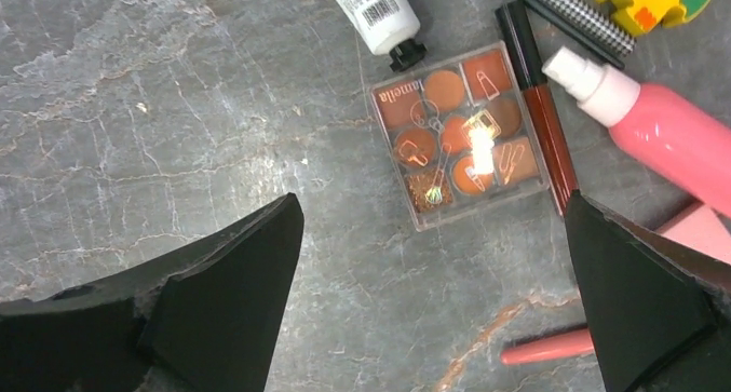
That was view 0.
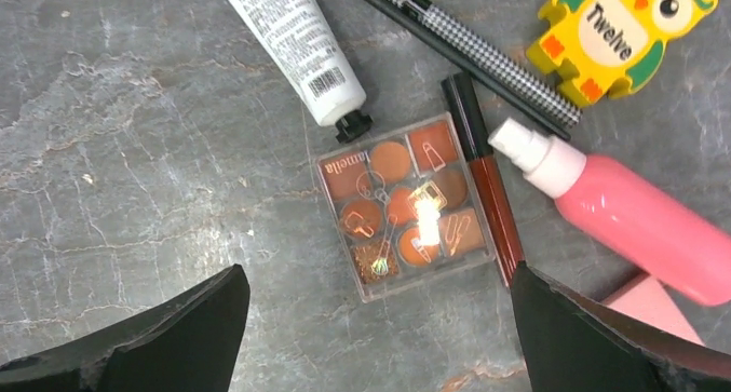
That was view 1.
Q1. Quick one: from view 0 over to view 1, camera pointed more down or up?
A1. up

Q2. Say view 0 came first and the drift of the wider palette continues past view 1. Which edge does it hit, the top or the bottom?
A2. the bottom

